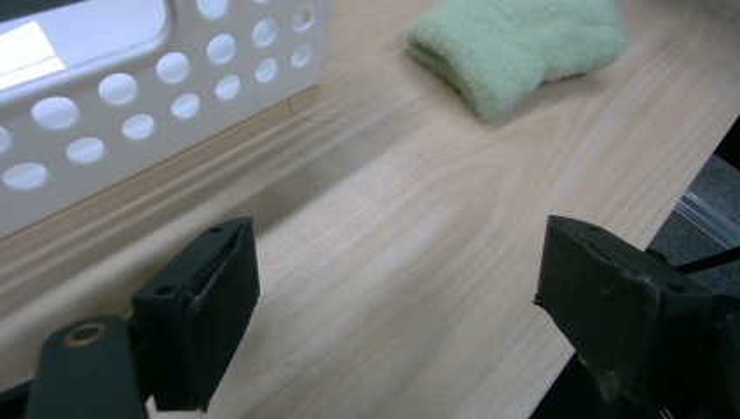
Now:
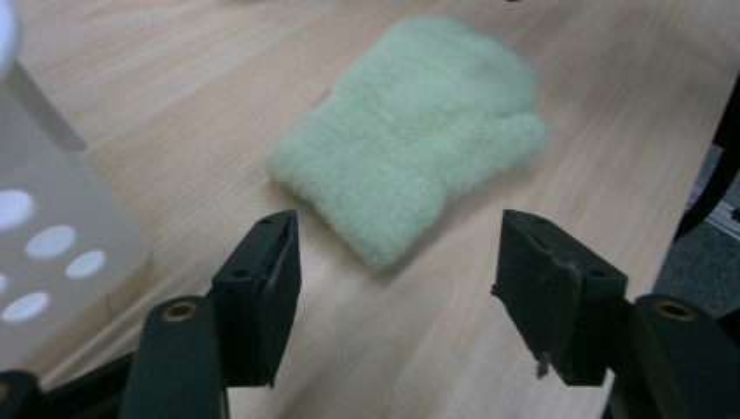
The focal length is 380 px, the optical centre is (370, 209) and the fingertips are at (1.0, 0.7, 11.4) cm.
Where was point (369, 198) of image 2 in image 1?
[490, 59]
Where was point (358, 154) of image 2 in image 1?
[483, 31]
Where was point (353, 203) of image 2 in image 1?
[479, 59]
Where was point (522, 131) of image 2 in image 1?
[607, 37]
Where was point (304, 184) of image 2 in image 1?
[444, 40]
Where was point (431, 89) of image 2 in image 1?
out of view
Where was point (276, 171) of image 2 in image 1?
[421, 33]
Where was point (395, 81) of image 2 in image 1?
out of view
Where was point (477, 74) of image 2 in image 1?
out of view
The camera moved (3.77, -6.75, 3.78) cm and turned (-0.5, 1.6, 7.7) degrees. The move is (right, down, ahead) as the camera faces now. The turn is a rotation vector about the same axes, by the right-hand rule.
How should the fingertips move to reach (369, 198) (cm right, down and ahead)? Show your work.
Match in image 1: (490, 59)
Lens distortion: small
Without the rotation = (490, 59) rotated by (0.5, -1.6, -7.7) degrees = (458, 42)
Parallax in y = 42 - 198 = -156 px
Pixels from centre = 42 - 209 = -167 px
Depth = (focal length * move down - pixels from centre * move ahead) / parallax = (380 * (-6.75) - (-167) * 3.78) / (-156) = (-2565 - (-631.26)) / (-156) = -1933.74 / (-156) = 12.4 cm
Right of the camera = (x - centre x) * depth / focal length = (369 - 370) * 12.4 / 380 = 0.0 cm
Down from the camera = (y - centre y) * depth / focal length = (198 - 209) * 12.4 / 380 = -0.4 cm
Offset = (right, down, depth) - fingertips = (0.0, -0.4, 12.4) - (1.0, 0.7, 11.4) = (-1.0, -1.1, 1.0) cm
Between the fingers? maybe
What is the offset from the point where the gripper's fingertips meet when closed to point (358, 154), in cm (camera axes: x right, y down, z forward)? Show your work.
Match in image 1: (483, 31)
Lens distortion: small
Without the rotation = (483, 31) rotated by (0.5, -1.6, -7.7) degrees = (447, 15)
Parallax in y = 15 - 154 = -139 px
Pixels from centre = 15 - 209 = -194 px
Depth = (focal length * move down - pixels from centre * move ahead) / parallax = (380 * (-6.75) - (-194) * 3.78) / (-139) = (-2565 - (-733.32)) / (-139) = -1831.68 / (-139) = 13.2 cm
Right of the camera = (x - centre x) * depth / focal length = (358 - 370) * 13.2 / 380 = -0.4 cm
Down from the camera = (y - centre y) * depth / focal length = (154 - 209) * 13.2 / 380 = -1.9 cm
Offset = (right, down, depth) - fingertips = (-0.4, -1.9, 13.2) - (1.0, 0.7, 11.4) = (-1.4, -2.6, 1.8) cm
Between the fingers? no
